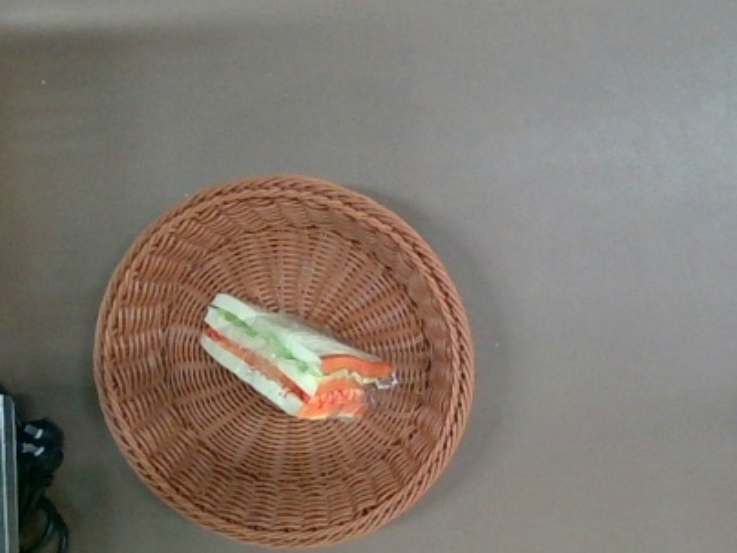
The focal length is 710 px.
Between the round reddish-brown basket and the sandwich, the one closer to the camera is the sandwich.
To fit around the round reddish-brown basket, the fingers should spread 29.4 centimeters.
